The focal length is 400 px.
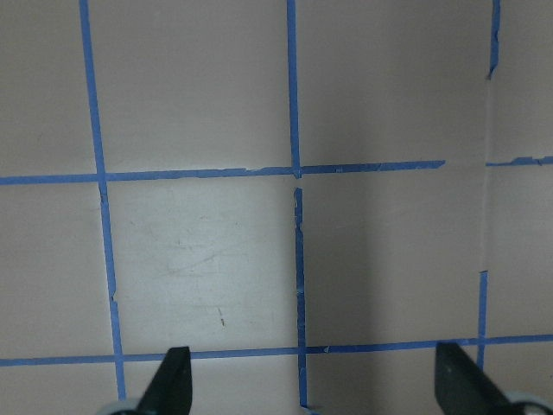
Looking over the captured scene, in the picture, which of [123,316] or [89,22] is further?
[123,316]

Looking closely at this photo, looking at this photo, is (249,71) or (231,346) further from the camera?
(231,346)

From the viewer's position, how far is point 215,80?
479 millimetres

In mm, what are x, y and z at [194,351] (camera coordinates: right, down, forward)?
(-111, 187, 528)

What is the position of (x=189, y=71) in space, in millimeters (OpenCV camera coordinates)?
(-106, -164, 476)

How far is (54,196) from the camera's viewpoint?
49.3 cm

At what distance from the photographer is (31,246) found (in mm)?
502

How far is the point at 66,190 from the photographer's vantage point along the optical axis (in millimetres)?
493

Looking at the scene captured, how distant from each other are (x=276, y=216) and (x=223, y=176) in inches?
3.24

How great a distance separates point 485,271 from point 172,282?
407 mm

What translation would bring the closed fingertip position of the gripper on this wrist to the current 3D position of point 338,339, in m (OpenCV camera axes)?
(0.066, 0.115, 0.370)

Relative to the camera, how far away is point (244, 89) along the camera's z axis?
48.1cm

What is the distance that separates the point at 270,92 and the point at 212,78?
71mm

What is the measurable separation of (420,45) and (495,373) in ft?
1.456

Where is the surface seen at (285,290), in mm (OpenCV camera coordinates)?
(9, 105, 519)

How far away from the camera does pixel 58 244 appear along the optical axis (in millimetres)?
502

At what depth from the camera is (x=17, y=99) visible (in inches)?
18.72

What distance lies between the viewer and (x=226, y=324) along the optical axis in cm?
52.3

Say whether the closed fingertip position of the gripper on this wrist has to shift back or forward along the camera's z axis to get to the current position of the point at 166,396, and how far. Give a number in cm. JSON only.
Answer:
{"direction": "back", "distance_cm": 4.4}

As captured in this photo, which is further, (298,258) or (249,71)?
(298,258)

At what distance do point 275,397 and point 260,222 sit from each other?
0.240 m

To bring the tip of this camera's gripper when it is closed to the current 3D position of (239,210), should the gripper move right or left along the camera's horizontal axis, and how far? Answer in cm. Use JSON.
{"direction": "left", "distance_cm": 6.2}

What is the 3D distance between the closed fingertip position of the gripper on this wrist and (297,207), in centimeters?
34.9

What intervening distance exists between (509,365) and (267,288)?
13.67 inches

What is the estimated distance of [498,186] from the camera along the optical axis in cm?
50.7
